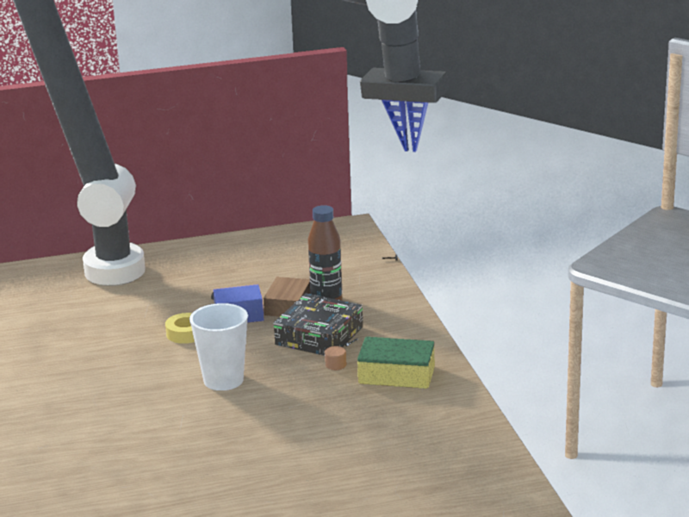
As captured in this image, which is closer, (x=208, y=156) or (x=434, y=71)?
(x=434, y=71)

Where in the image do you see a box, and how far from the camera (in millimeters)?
(318, 324), 2200 millimeters

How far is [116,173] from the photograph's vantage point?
237.5 centimetres

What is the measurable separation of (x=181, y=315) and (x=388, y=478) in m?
0.497

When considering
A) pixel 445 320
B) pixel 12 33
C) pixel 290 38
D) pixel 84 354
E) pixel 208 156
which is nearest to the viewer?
pixel 84 354

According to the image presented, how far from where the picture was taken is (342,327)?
2200 millimetres

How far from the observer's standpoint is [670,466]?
3.426 m

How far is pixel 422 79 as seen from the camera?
2.227 m

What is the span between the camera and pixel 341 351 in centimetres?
215.8

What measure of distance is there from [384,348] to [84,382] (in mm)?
412

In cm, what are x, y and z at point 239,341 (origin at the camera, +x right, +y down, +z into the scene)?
(-13.9, 11.0, 209.3)

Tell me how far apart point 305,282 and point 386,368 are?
285mm

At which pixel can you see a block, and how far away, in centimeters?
[243,299], 227.7 centimeters

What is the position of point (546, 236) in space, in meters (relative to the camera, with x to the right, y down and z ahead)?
(0.576, -0.063, 4.495)

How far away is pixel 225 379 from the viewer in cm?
211.0

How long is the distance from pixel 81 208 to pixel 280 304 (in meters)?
0.340

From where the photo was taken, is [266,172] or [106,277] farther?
[266,172]

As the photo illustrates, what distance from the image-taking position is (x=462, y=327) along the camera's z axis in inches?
158.38

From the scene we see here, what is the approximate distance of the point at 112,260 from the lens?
2.410 metres
